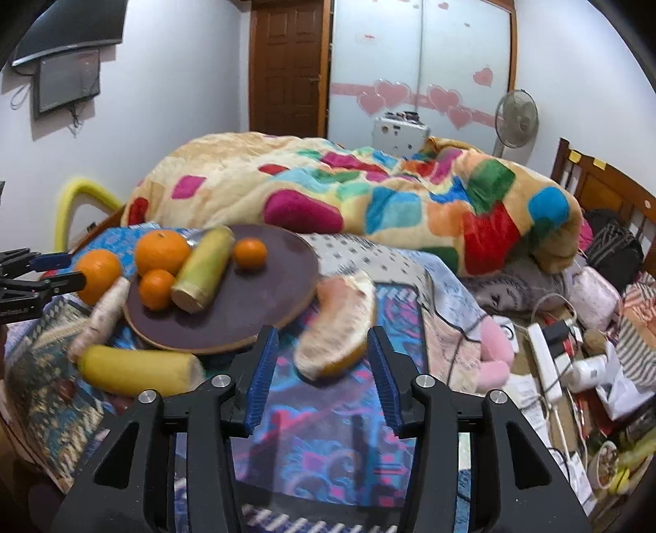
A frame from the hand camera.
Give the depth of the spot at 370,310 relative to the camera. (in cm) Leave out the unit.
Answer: 18.9
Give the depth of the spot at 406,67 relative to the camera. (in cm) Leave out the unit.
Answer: 135.5
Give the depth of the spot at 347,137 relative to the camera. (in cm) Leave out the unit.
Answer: 181.3
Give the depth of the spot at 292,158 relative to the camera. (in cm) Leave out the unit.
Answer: 74.6
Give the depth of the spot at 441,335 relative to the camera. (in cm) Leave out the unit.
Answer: 35.5
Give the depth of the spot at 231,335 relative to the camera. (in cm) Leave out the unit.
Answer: 17.5
